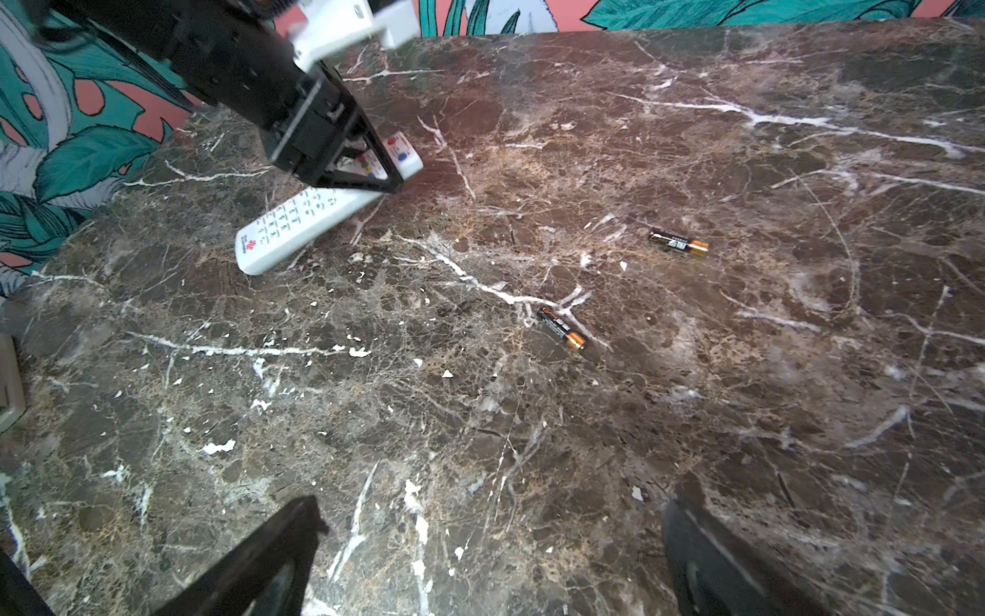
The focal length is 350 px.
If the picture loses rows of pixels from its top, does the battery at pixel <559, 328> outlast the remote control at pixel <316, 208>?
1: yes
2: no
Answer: 1
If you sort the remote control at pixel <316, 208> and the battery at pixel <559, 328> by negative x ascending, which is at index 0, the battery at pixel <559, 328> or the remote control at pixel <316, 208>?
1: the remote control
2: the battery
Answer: 2
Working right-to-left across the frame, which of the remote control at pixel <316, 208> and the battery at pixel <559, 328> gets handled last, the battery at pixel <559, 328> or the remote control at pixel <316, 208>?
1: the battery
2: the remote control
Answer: 2
